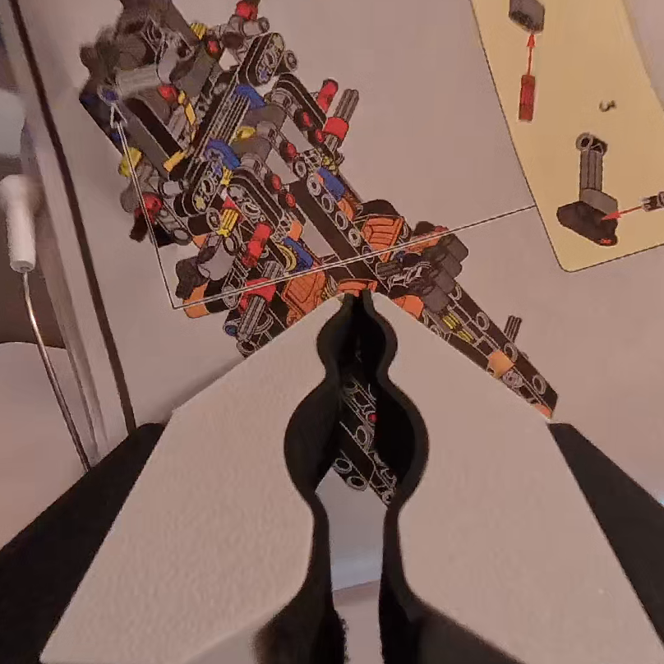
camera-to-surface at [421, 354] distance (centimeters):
11.0
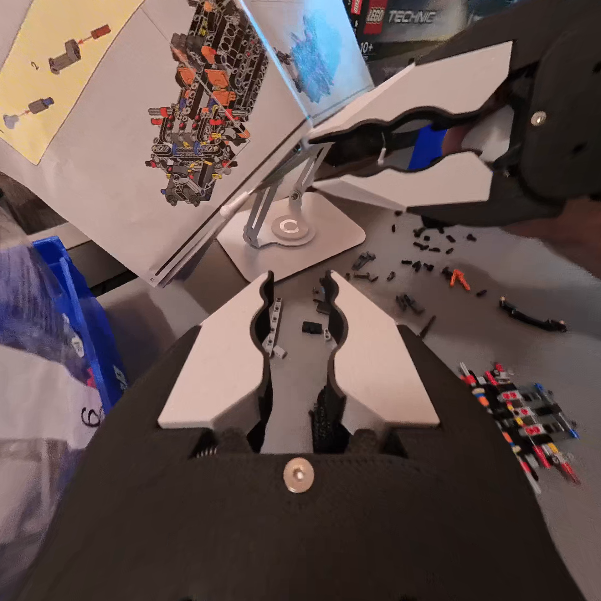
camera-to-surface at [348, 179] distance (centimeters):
15.5
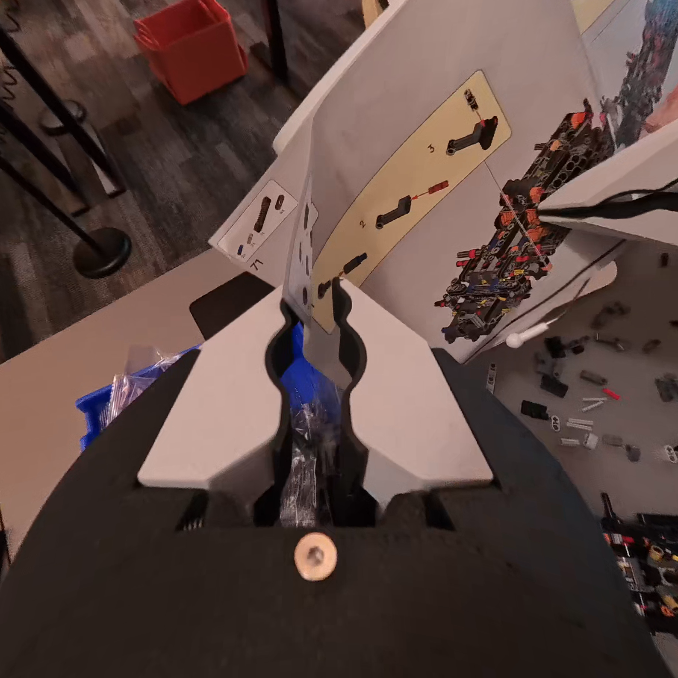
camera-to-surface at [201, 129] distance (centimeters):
161.3
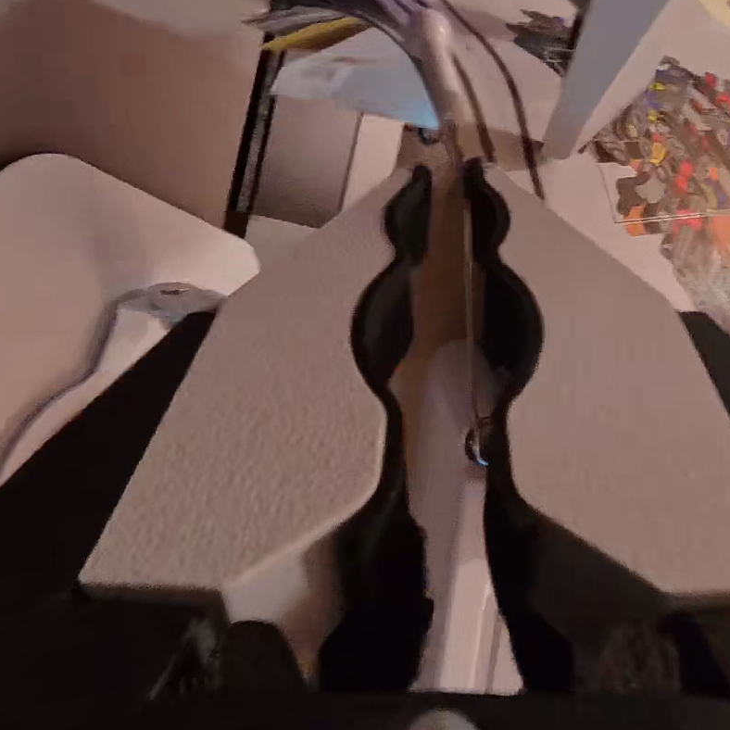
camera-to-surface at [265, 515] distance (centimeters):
7.4
